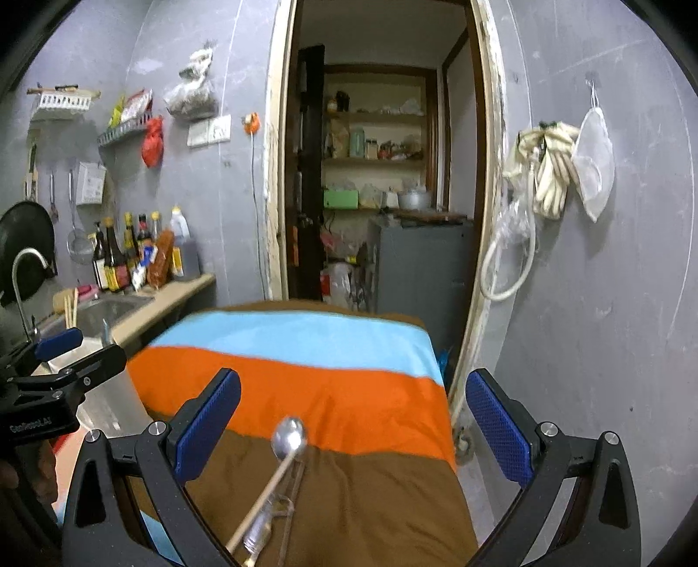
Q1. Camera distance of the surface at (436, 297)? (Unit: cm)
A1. About 126.3 centimeters

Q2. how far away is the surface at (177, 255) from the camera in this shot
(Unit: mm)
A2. About 738 millimeters

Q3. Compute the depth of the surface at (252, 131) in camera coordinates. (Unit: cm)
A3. About 68.0 centimeters

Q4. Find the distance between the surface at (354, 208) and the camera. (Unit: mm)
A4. About 1955 millimeters

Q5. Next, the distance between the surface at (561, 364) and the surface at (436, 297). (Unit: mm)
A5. About 764 millimeters

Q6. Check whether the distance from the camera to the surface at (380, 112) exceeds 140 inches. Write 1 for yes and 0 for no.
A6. 0

